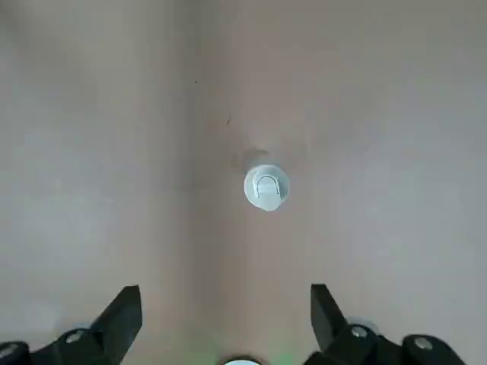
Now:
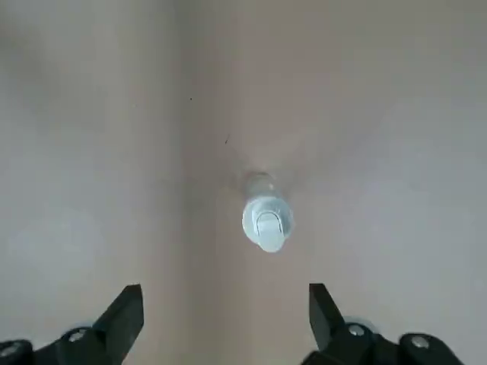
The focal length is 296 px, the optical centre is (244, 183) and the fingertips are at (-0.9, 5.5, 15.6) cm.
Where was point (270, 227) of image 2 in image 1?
[268, 189]
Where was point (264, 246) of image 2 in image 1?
[263, 206]
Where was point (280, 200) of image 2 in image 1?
[278, 169]
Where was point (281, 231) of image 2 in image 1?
[279, 194]
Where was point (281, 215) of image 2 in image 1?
[278, 180]
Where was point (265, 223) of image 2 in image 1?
[265, 186]
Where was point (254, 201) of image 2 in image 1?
[254, 169]
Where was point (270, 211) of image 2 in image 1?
[269, 175]
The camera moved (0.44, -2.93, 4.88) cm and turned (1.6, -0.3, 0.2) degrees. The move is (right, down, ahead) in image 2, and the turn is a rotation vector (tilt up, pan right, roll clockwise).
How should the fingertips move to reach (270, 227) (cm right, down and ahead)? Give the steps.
In image 1: (268, 189)
Lens distortion: small
Corrected for the turn = (268, 189) rotated by (-1.6, 0.3, -0.2) degrees = (270, 197)
Parallax in y = 197 - 227 = -30 px
Pixels from centre = 197 - 183 = 14 px
Depth = (focal length · move down - pixels from centre · move ahead) / parallax = (296 · (-2.93) - 14 · 4.88) / (-30) = (-867.28 - 68.32) / (-30) = -935.6 / (-30) = 31.2 cm
Right of the camera = (x - centre x) · depth / focal length = (270 - 244) · 31.2 / 296 = 2.7 cm
Down from the camera = (y - centre y) · depth / focal length = (227 - 183) · 31.2 / 296 = 4.6 cm
From the fingertips = (right, down, depth) - fingertips = (2.7, 4.6, 31.2) - (-0.9, 5.5, 15.6) = (3.6, -0.9, 15.6) cm
Is that point where the fingertips would close? no
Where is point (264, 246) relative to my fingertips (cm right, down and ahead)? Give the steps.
In image 1: (263, 206)
Lens distortion: small
Corrected for the turn = (263, 206) rotated by (-1.6, 0.3, -0.2) degrees = (265, 214)
Parallax in y = 214 - 246 = -32 px
Pixels from centre = 214 - 183 = 31 px
Depth = (focal length · move down - pixels from centre · move ahead) / parallax = (296 · (-2.93) - 31 · 4.88) / (-32) = (-867.28 - 151.28) / (-32) = -1018.56 / (-32) = 31.8 cm
Right of the camera = (x - centre x) · depth / focal length = (264 - 244) · 31.8 / 296 = 2.1 cm
Down from the camera = (y - centre y) · depth / focal length = (246 - 183) · 31.8 / 296 = 6.8 cm
From the fingertips = (right, down, depth) - fingertips = (2.1, 6.8, 31.8) - (-0.9, 5.5, 15.6) = (3.0, 1.3, 16.2) cm
Is that point where the fingertips would close? no
